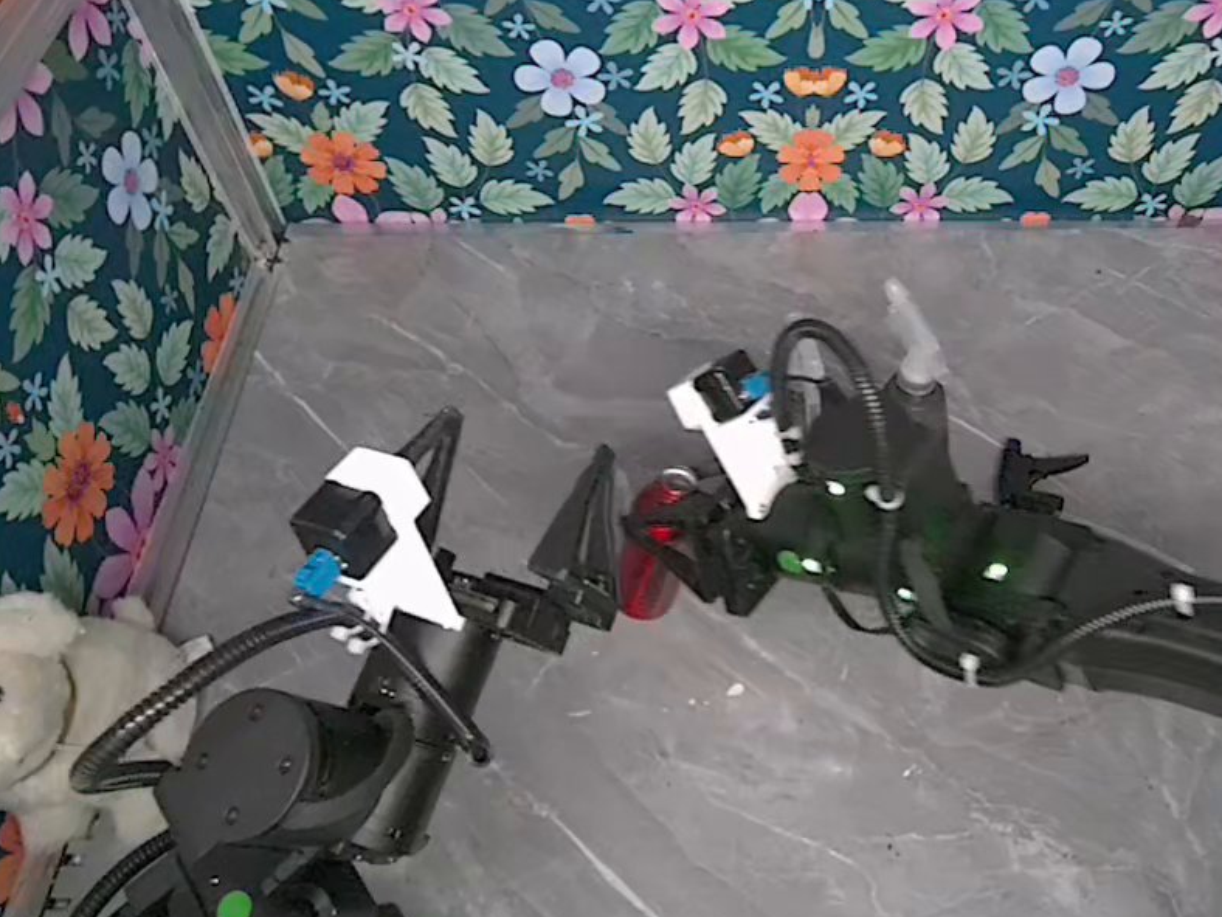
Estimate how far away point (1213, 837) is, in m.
0.84
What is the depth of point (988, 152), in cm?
119.7
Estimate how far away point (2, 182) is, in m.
0.87
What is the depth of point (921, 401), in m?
0.93
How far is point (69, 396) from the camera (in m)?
0.95
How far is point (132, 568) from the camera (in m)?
1.03
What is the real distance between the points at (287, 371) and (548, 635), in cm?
68.2
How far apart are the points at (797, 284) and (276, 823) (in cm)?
82.4
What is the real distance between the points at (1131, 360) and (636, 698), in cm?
57.7
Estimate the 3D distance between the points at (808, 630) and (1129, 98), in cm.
61.8
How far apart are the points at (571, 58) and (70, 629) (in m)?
0.64
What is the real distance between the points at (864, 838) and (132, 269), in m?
0.81
